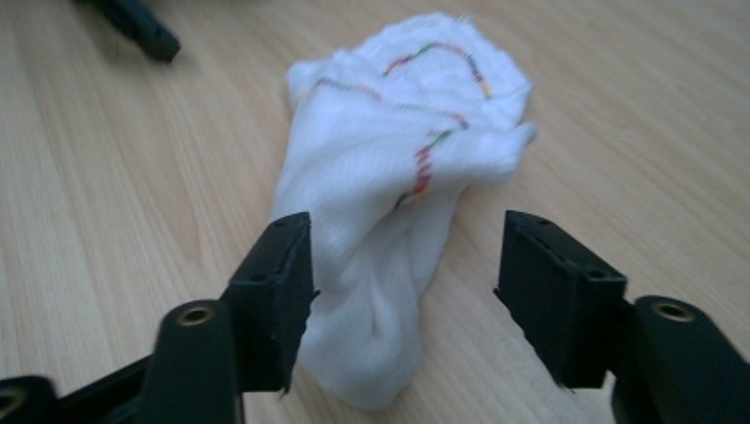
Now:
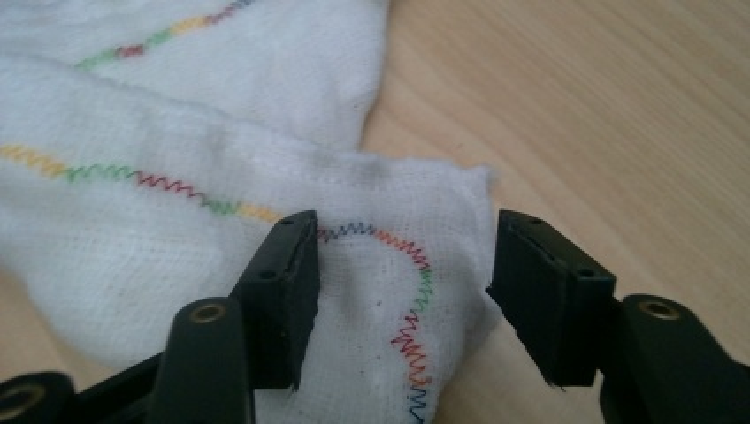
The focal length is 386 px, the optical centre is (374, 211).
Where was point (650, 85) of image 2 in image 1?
[699, 239]
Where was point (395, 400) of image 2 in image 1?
out of view
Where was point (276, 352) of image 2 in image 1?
on the gripper
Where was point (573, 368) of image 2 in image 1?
on the gripper
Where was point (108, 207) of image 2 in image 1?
hidden
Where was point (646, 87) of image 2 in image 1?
[696, 240]
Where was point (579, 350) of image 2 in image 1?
on the gripper
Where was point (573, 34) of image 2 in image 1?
[629, 190]
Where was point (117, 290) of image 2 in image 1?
hidden
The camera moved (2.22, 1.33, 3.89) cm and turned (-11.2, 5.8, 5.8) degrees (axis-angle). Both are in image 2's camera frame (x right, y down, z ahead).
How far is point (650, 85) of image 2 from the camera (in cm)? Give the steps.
Match in image 1: (699, 239)
Lens distortion: small
Without the rotation = (699, 239) rotated by (11.2, -5.8, -5.8) degrees = (638, 135)
Shift in y = 135 - 85 = 50 px
Pixels from centre = 135 - 211 = -76 px
Depth = (focal length × move down - pixels from centre × move ahead) / shift = (386 × 1.33 - (-76) × 3.89) / 50 = (513.38 - (-295.64)) / 50 = 809.02 / 50 = 16.2 cm
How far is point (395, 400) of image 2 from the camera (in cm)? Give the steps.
Match in image 1: out of view, so can't triangulate
Estimated depth ≈ 8.4 cm
